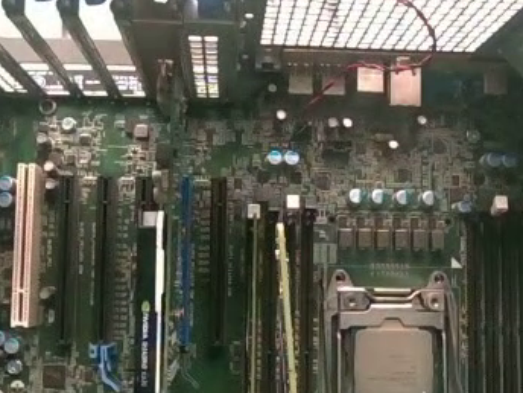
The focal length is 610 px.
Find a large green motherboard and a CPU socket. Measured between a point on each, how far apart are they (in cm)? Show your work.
Large green motherboard: at (388, 183), depth ≈ 34.2 cm
CPU socket: at (391, 338), depth ≈ 32.8 cm
Offset across the image ≈ 8.5 cm
Depth offset = 34.2 - 32.8 = 1.4 cm
Straight-line distance = √(offset across the image² + depth offset²) = √(8.5² + 1.4²) = 8.6 cm
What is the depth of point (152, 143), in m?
0.335
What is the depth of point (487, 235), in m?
0.341
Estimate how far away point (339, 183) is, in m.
0.340
